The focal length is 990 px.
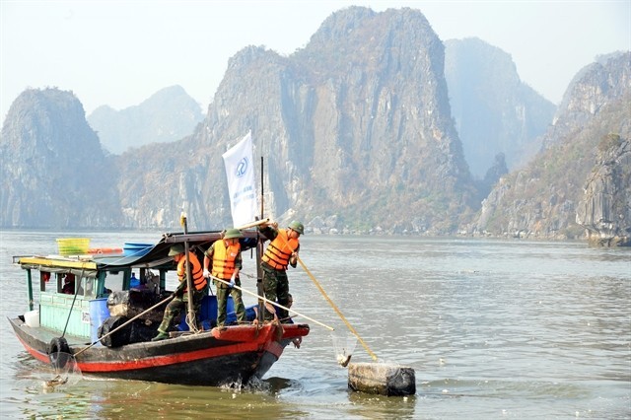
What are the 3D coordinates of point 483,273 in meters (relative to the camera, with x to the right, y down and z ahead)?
(9.84, 3.72, 57.94)

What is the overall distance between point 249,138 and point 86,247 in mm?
6460

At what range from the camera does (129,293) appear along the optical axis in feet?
61.8

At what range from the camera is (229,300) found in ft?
71.1

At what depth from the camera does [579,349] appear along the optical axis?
2462 centimetres

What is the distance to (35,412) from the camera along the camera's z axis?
55.3ft

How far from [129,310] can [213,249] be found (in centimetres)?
208

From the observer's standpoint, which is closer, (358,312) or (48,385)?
(48,385)

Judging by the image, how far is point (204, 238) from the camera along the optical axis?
18.2 m

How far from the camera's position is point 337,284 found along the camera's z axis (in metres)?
46.4

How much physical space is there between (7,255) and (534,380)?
193 ft

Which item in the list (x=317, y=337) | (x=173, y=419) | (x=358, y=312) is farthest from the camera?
(x=358, y=312)

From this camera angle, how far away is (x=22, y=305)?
33500 mm

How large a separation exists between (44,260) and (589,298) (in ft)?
81.9

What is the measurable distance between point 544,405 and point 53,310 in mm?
10854

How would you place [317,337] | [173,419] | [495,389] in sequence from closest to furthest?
[173,419]
[495,389]
[317,337]

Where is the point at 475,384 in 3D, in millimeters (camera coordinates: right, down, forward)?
(3211, 3487, 19828)

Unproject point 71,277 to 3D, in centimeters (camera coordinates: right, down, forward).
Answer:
(-538, 149, 2181)

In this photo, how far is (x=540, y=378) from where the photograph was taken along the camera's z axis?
20.6m

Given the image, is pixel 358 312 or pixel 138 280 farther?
pixel 358 312

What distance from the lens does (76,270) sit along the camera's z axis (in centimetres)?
2053

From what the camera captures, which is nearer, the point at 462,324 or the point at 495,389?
the point at 495,389

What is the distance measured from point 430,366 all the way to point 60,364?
26.0 ft
